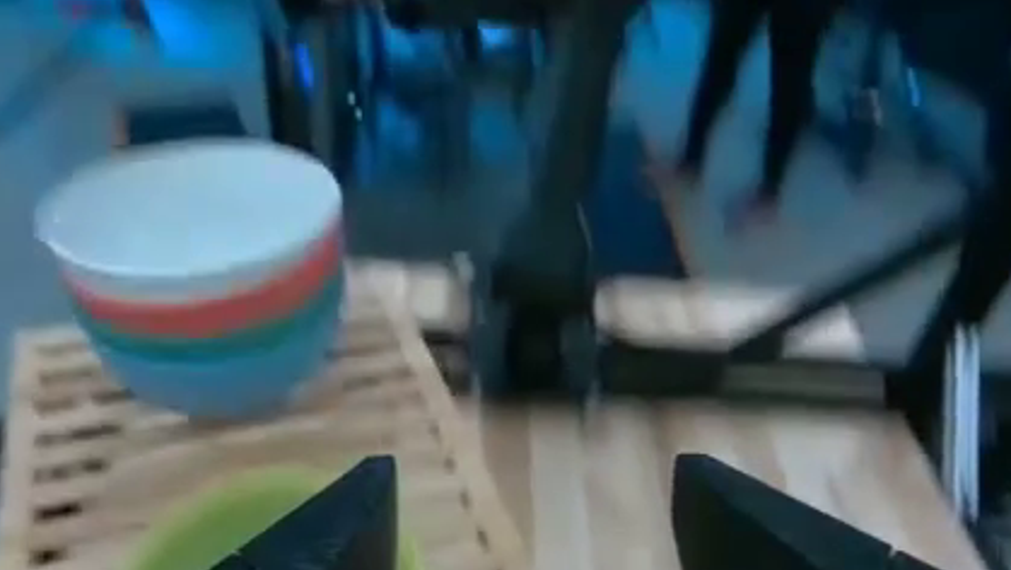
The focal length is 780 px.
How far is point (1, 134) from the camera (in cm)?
276.7
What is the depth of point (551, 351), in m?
0.70
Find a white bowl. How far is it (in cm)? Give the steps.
Location: (182, 218)
Opposite edges: (37, 233), (337, 208)
Apparent span = √((337 - 37)² + (233 - 208)²) = 301 px
Actual span ≈ 14.5 cm
Distance = focal length × actual span / apparent span = 780 × 14.5 / 301 = 37.6 cm
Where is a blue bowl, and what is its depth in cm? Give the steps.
Location: (235, 385)
Opposite edges: (118, 380), (327, 358)
Apparent span = √((327 - 118)² + (380 - 358)²) = 210 px
Actual span ≈ 11.0 cm
Distance = focal length × actual span / apparent span = 780 × 11.0 / 210 = 40.9 cm
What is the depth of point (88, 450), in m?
0.43
